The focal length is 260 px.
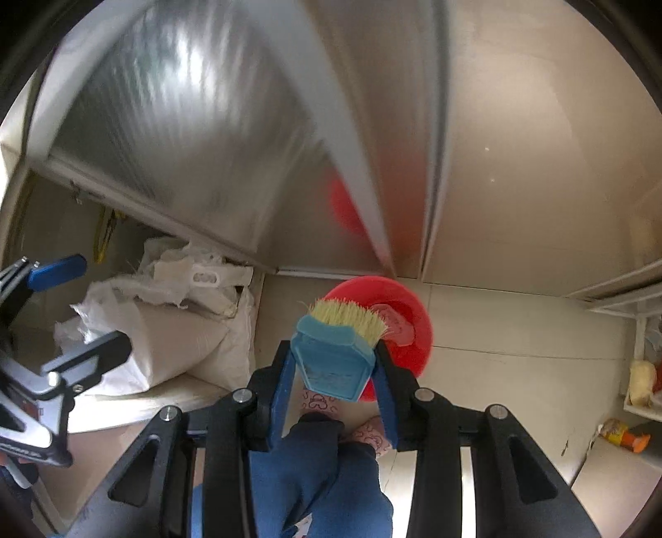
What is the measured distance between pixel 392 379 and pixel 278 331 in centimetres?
60.6

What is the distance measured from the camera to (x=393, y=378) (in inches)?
3.50

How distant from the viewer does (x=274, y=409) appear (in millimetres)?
78

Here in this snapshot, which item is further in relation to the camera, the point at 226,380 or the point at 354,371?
the point at 226,380

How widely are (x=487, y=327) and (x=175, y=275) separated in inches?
27.97

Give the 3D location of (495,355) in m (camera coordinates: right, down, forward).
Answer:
(0.389, 0.174, 0.500)

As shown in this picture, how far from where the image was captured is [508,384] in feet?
1.559

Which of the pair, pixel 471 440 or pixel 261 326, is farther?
pixel 261 326

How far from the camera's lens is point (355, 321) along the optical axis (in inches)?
4.09

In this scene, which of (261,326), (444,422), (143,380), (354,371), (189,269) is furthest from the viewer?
(261,326)

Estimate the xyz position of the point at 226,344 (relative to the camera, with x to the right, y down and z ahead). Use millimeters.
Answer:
(-264, 153, 579)

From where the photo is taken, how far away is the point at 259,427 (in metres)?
0.069

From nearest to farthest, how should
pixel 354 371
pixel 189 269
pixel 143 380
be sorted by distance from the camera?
pixel 354 371
pixel 143 380
pixel 189 269

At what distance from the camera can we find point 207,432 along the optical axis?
0.197 ft

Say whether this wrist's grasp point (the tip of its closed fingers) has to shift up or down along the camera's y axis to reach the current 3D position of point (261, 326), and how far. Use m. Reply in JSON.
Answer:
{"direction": "down", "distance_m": 0.085}

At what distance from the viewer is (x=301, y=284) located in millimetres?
666

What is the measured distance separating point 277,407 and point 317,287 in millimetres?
572

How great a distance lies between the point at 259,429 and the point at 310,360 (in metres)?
0.040

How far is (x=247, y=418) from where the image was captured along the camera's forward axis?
7.3cm

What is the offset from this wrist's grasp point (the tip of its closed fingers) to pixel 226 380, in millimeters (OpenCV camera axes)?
(-276, 217, 451)

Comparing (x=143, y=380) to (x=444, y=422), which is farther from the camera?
(x=143, y=380)

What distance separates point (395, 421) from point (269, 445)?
0.135 ft

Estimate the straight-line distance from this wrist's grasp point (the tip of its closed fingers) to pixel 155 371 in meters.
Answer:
0.434

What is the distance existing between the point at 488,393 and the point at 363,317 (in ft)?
1.928

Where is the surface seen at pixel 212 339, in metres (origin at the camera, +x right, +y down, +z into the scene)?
(-0.282, 0.132, 0.535)

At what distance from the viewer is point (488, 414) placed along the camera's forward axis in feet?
0.210

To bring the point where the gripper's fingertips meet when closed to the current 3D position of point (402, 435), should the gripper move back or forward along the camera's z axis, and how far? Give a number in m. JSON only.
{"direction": "back", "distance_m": 0.063}
